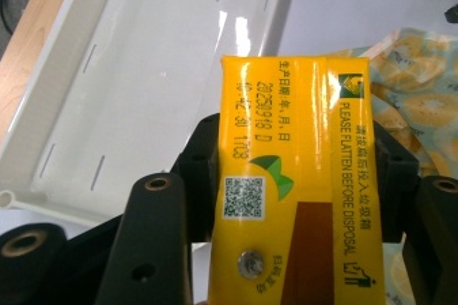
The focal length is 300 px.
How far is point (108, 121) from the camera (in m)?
0.302
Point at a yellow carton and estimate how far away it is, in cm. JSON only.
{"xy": [296, 258], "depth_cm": 7.8}
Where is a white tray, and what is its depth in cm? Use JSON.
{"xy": [122, 89], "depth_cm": 31.0}
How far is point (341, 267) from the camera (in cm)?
7.7
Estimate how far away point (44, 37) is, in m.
0.354
